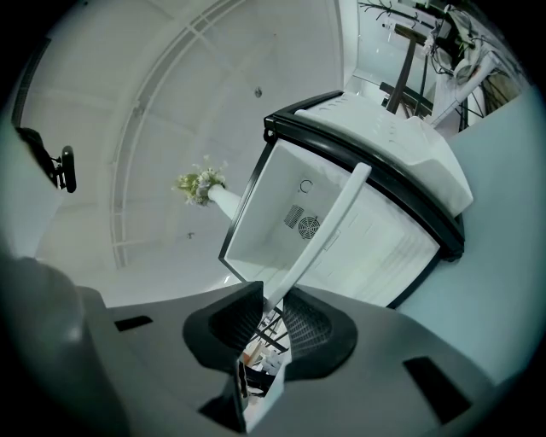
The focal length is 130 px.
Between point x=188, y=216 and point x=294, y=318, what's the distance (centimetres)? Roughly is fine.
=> Around 296 centimeters.
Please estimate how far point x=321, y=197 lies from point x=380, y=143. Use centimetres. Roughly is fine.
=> Around 27 centimeters.
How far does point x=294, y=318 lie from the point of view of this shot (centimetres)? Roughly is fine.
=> Around 8 centimeters.
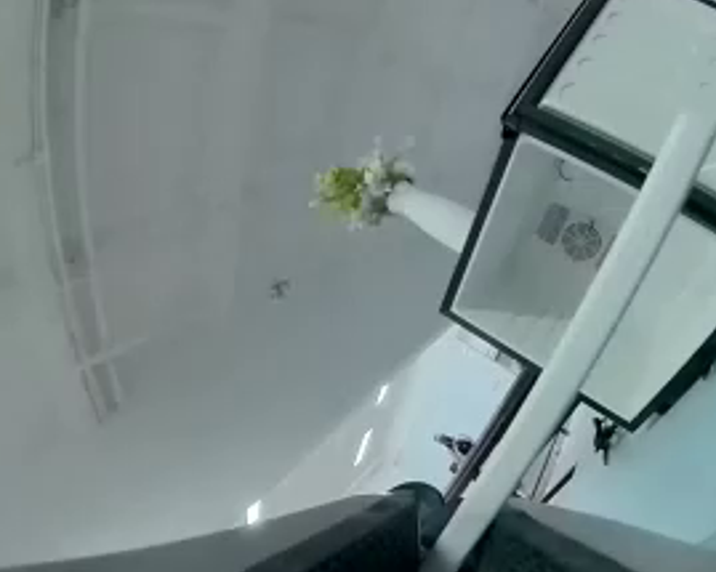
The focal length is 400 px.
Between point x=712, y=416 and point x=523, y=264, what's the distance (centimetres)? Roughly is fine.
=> Around 50 centimeters.
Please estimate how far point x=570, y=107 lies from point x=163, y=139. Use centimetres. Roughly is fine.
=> Around 251 centimeters.
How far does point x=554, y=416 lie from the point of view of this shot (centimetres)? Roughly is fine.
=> Around 8 centimeters.
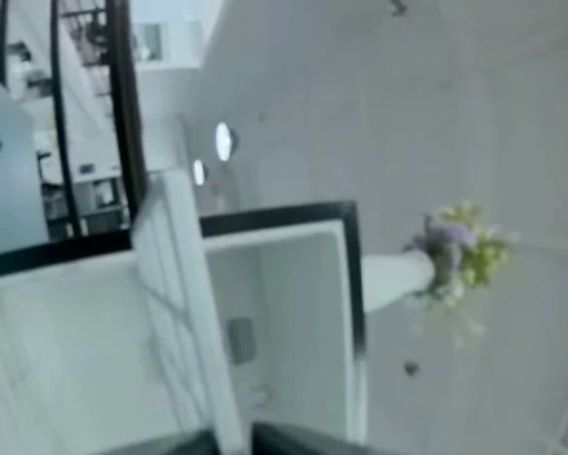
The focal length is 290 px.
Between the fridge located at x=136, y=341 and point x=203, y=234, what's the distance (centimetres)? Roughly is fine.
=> Around 27 centimeters.
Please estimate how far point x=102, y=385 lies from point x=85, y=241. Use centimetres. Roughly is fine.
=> Around 30 centimeters.
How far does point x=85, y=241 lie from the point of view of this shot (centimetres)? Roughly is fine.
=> Around 20 centimeters.
